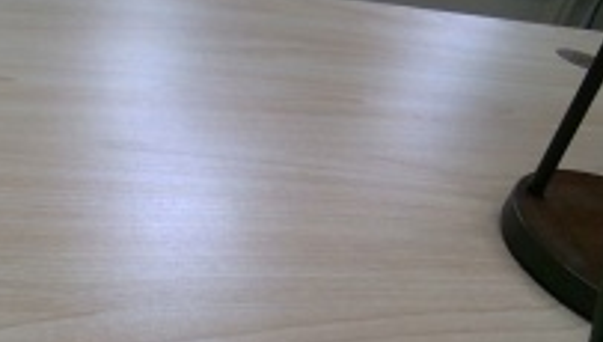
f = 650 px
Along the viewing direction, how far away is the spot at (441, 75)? 42.1 centimetres.
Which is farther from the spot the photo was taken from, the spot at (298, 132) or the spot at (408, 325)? The spot at (298, 132).
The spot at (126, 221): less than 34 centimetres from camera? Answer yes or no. Yes.
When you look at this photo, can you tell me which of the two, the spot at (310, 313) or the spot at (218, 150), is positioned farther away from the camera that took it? The spot at (218, 150).
